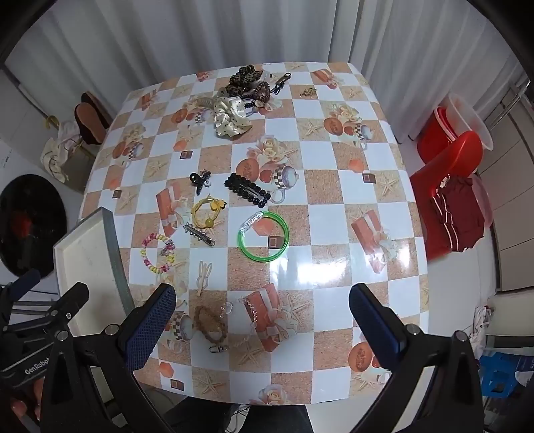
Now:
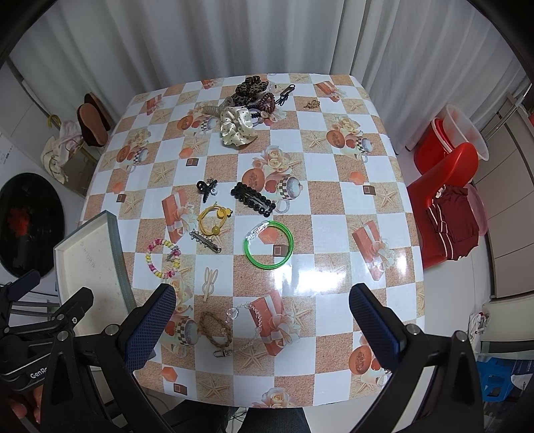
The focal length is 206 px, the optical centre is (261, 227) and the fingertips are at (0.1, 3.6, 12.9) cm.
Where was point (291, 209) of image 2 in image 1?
[287, 199]
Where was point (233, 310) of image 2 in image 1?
[227, 305]
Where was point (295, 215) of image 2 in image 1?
[291, 205]
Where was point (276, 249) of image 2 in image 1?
[272, 240]
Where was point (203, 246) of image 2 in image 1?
[196, 239]
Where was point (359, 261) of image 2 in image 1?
[360, 253]
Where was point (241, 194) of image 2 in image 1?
[234, 185]
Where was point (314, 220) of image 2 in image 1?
[311, 211]
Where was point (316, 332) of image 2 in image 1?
[314, 328]
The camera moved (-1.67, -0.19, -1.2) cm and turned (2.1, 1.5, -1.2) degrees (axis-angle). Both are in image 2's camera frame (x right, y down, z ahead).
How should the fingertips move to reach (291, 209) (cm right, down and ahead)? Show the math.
Same point in image 1: (287, 199)
Lens distortion: small
Without the rotation = (287, 199) rotated by (-2.1, -1.5, 1.2) degrees = (282, 207)
Disparity in x = 282 − 291 = -9 px, too small to triangulate
Estimated depth ≈ 34.7 cm
Right of the camera = (x − centre x) × depth ÷ focal length = (291 − 261) × 34.7 ÷ 206 = 5.1 cm
Down from the camera = (y − centre y) × depth ÷ focal length = (209 − 227) × 34.7 ÷ 206 = -3.0 cm
From the fingertips = (right, down, depth) − fingertips = (5.1, -3.0, 34.7) − (0.1, 3.6, 12.9) = (5.0, -6.6, 21.8) cm
If I closed now, would that point be between the fingertips? no
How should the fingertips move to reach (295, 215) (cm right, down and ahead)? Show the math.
Same point in image 1: (291, 205)
Lens distortion: small
Without the rotation = (291, 205) rotated by (-2.1, -1.5, 1.2) degrees = (286, 213)
Disparity in x = 286 − 295 = -9 px, too small to triangulate
Estimated depth ≈ 34.3 cm
Right of the camera = (x − centre x) × depth ÷ focal length = (295 − 261) × 34.3 ÷ 206 = 5.7 cm
Down from the camera = (y − centre y) × depth ÷ focal length = (215 − 227) × 34.3 ÷ 206 = -2.0 cm
From the fingertips = (right, down, depth) − fingertips = (5.7, -2.0, 34.3) − (0.1, 3.6, 12.9) = (5.6, -5.6, 21.4) cm
If I closed now, would that point be between the fingertips? no
